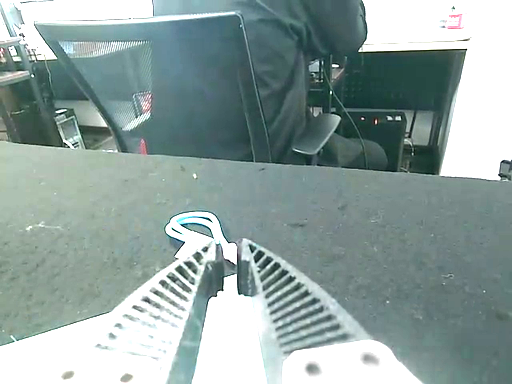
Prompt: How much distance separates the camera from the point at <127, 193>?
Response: 40 cm.

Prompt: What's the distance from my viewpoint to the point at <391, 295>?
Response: 25 cm.

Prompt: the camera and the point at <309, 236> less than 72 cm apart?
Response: Yes.

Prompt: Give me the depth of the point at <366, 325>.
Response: 24 cm.

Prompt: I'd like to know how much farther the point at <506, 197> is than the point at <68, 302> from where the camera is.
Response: 5 cm.

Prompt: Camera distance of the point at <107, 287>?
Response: 29 cm.

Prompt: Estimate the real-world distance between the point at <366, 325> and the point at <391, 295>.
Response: 3 cm.

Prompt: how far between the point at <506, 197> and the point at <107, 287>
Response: 35 cm.

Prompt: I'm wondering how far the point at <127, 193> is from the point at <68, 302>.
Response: 15 cm.

